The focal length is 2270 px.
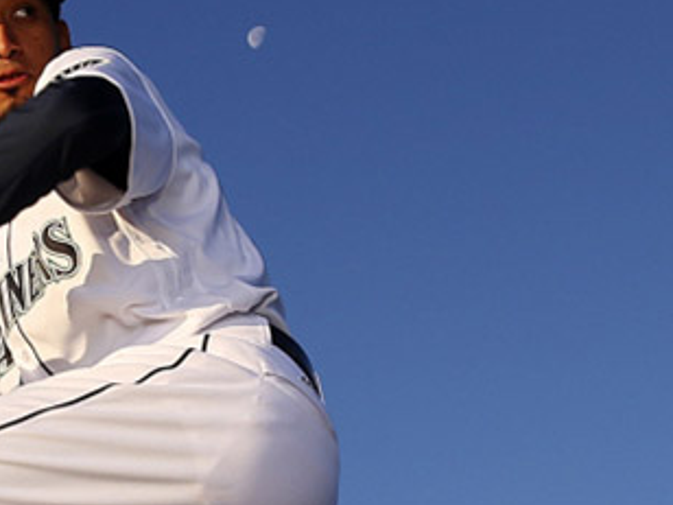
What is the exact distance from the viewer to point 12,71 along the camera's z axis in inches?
166

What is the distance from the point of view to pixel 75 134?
345 cm

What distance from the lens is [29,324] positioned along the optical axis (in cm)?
402

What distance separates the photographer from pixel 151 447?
353 centimetres

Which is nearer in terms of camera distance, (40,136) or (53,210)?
(40,136)

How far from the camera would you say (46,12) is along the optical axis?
14.3 feet

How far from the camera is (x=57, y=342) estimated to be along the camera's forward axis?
3.98 metres

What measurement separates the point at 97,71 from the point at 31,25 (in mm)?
683

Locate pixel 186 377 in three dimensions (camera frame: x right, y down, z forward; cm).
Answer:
(-24, 20, 361)

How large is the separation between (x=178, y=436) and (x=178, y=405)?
0.05 metres

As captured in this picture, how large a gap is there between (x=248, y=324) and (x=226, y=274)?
0.43ft

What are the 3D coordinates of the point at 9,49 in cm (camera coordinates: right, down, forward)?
(-61, -38, 422)

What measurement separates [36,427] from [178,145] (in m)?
0.65

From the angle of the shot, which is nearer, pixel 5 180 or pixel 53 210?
pixel 5 180

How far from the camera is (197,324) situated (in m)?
3.82

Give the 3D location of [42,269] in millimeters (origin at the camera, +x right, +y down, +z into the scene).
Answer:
(-519, 31, 3996)

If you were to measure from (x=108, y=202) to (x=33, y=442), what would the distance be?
1.49ft

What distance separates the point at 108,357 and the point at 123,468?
13.6 inches

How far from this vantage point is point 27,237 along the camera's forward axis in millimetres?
4092

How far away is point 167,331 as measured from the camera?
3843 millimetres
